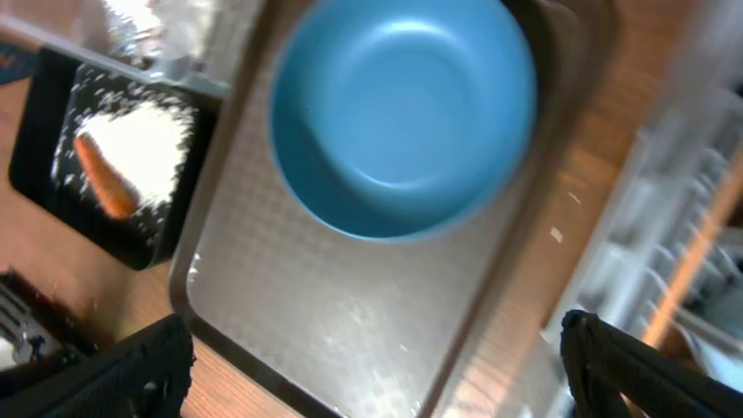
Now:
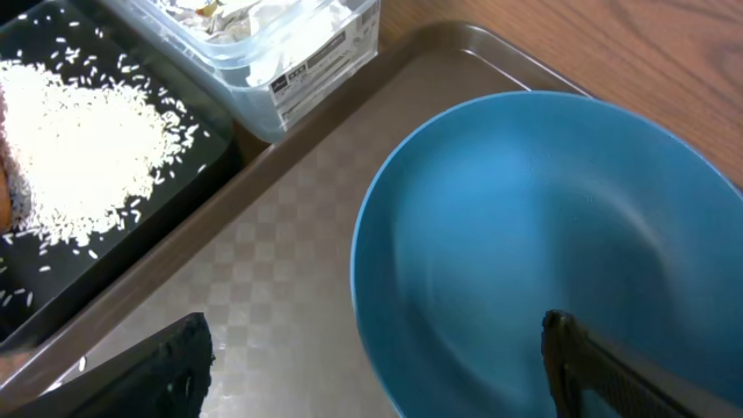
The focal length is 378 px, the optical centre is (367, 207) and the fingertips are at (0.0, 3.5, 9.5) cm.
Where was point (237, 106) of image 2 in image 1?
[191, 89]
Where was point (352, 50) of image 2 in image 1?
[235, 14]
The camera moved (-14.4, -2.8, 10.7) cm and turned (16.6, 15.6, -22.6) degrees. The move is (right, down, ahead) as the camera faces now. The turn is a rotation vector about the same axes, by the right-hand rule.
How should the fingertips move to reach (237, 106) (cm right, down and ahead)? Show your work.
In image 1: (191, 89)
Lens distortion: small
With the camera's turn undone = (191, 89) rotated by (-16.6, -15.6, 22.6) degrees = (114, 107)
Parallax in x = 114 - 237 = -123 px
Pixels from centre = 114 - 367 = -253 px
Depth = (focal length * move right - pixels from centre * move ahead) / parallax = (378 * (-14.4) - (-253) * 10.7) / (-123) = (-5443.2 - (-2707.1)) / (-123) = -2736.1 / (-123) = 22.2 cm
Right of the camera = (x - centre x) * depth / focal length = (237 - 367) * 22.2 / 378 = -7.6 cm
Down from the camera = (y - centre y) * depth / focal length = (106 - 207) * 22.2 / 378 = -5.9 cm
From the fingertips = (right, down, depth) - fingertips = (-7.6, -5.9, 22.2) - (0.0, 3.5, 9.5) = (-7.6, -9.4, 12.7) cm
Would the fingertips close on that exact spot? no
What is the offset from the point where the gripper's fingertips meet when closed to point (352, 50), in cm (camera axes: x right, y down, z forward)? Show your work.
In image 1: (235, 14)
Lens distortion: small
With the camera's turn undone = (235, 14) rotated by (-16.6, -15.6, 22.6) degrees = (199, 69)
Parallax in x = 199 - 352 = -153 px
Pixels from centre = 199 - 367 = -168 px
Depth = (focal length * move right - pixels from centre * move ahead) / parallax = (378 * (-14.4) - (-168) * 10.7) / (-153) = (-5443.2 - (-1797.6)) / (-153) = -3645.6 / (-153) = 23.8 cm
Right of the camera = (x - centre x) * depth / focal length = (352 - 367) * 23.8 / 378 = -0.9 cm
Down from the camera = (y - centre y) * depth / focal length = (50 - 207) * 23.8 / 378 = -9.9 cm
From the fingertips = (right, down, depth) - fingertips = (-0.9, -9.9, 23.8) - (0.0, 3.5, 9.5) = (-0.9, -13.4, 14.3) cm
Would the fingertips close on that exact spot? no
